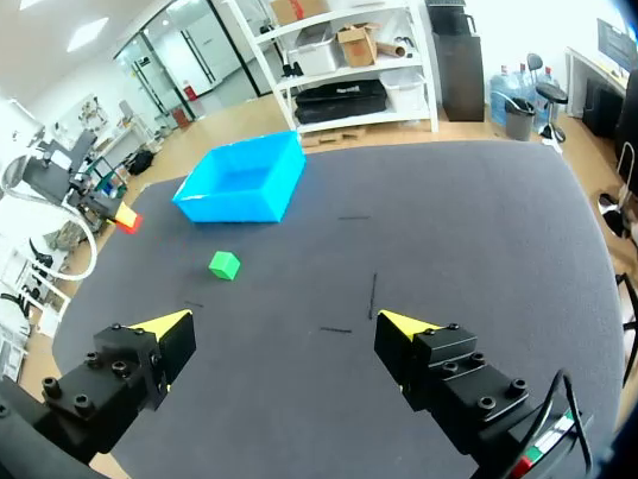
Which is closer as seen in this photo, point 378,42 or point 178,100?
point 378,42

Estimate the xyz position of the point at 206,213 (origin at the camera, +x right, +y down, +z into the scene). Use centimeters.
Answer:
(-20.8, -4.8, 43.1)

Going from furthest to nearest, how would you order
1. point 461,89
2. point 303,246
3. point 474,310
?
1. point 461,89
2. point 303,246
3. point 474,310

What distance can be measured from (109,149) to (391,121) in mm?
4585

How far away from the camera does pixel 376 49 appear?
51.26 inches

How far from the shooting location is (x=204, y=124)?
3.418 meters

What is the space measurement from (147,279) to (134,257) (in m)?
0.119

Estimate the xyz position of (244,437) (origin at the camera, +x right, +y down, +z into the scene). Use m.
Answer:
(-0.075, 0.223, 0.205)

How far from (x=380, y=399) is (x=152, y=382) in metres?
0.215

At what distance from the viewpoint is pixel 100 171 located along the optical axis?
2.993 metres

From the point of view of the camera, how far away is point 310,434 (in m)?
0.198

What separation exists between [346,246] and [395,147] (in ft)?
0.754

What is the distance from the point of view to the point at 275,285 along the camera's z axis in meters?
0.330

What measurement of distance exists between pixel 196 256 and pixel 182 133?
4.255 m

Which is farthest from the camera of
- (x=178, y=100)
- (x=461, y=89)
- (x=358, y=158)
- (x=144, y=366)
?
(x=178, y=100)

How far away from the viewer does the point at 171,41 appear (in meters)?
2.667

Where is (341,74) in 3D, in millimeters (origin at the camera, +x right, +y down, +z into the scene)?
(176, -1083, 1401)

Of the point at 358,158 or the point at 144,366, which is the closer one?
the point at 144,366

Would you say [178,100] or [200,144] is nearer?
[200,144]

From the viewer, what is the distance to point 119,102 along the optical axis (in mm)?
3137

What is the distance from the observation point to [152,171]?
297.2 centimetres

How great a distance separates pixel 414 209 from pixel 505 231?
13.8 cm

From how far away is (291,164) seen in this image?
0.419 meters
